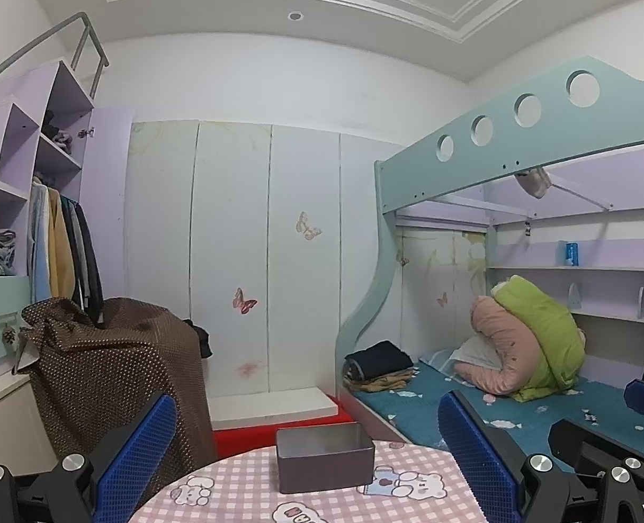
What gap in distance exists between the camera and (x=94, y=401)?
0.719 meters

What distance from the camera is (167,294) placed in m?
1.526

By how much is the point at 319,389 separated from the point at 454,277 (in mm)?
1158

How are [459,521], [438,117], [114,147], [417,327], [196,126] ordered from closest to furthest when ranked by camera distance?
[459,521] → [114,147] → [196,126] → [417,327] → [438,117]

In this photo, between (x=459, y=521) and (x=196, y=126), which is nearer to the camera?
(x=459, y=521)

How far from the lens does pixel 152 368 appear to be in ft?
2.551

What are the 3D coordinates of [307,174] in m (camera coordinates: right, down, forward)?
(-0.079, -0.493, 1.807)

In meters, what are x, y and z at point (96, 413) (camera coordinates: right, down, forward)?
(-0.666, 0.428, 0.718)

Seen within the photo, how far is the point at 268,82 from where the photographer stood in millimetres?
1781

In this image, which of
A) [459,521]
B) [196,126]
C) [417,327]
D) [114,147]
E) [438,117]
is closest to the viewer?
[459,521]

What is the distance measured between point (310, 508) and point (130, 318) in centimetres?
116.8

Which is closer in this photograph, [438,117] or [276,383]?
[276,383]

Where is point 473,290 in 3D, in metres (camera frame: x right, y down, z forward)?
(1.075, 0.180, 2.149)

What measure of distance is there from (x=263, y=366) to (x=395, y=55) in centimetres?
235.0

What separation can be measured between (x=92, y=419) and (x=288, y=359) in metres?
1.131

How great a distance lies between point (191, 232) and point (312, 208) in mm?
661

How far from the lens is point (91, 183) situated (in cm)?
132.8

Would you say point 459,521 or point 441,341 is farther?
point 441,341

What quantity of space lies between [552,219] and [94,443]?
251.5 centimetres

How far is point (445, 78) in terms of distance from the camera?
7.508 ft

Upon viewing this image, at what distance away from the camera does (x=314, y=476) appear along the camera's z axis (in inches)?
15.62

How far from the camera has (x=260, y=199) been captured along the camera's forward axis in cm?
171.3

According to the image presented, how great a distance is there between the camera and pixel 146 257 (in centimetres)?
149.8
